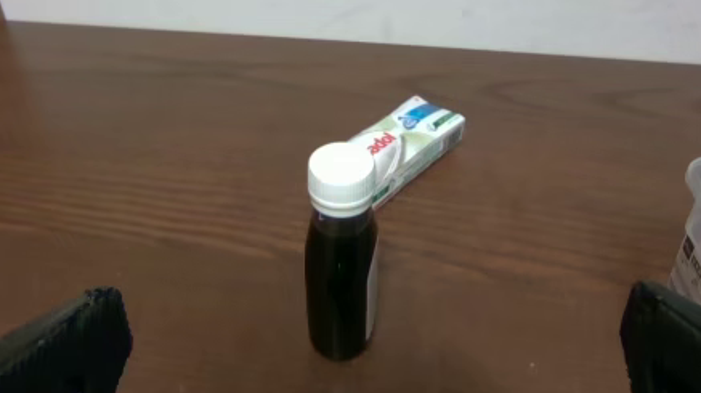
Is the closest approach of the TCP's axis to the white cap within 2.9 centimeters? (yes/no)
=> No
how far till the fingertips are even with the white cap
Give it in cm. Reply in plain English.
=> It's 12 centimeters.
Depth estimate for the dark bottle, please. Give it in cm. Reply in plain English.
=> The dark bottle sits about 23 centimeters away.
